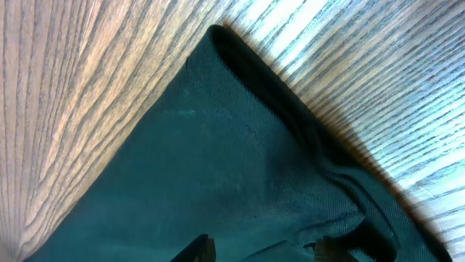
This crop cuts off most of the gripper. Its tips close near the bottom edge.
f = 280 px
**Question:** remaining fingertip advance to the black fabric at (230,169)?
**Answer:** 2.6 inches

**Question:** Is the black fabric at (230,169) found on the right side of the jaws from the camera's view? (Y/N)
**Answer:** N

